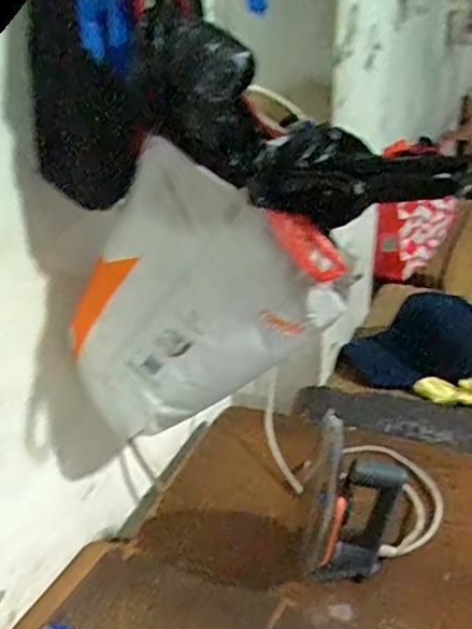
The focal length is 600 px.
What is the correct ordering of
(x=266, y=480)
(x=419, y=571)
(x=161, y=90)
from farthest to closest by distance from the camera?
(x=266, y=480), (x=419, y=571), (x=161, y=90)

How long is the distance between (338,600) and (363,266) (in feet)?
2.447

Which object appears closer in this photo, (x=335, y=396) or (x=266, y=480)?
(x=266, y=480)

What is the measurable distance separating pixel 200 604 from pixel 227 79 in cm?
56.1

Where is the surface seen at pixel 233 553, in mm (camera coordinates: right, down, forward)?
(-3, 296, 736)

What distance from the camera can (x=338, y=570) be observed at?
0.717 meters

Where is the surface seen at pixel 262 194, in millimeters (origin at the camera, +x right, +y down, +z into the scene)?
(23, -103, 521)

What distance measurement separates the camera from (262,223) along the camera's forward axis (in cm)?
50.7

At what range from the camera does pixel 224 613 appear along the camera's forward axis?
67.6 cm

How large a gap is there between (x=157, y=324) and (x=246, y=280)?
0.330 feet

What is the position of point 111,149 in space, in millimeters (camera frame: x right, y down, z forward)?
(-113, -148, 548)

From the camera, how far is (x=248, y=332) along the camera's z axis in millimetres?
573

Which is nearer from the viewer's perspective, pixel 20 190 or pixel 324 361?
pixel 20 190

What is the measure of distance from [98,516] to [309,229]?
20.14 inches

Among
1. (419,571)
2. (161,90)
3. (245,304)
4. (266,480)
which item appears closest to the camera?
(161,90)

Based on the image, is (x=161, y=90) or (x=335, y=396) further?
(x=335, y=396)

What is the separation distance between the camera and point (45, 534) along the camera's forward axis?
27.68 inches

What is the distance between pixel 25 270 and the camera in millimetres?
603

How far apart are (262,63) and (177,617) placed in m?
0.675

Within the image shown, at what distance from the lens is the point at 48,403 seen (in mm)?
679

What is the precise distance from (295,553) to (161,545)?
0.168m

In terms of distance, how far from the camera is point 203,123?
0.503 metres

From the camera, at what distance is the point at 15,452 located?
632 mm
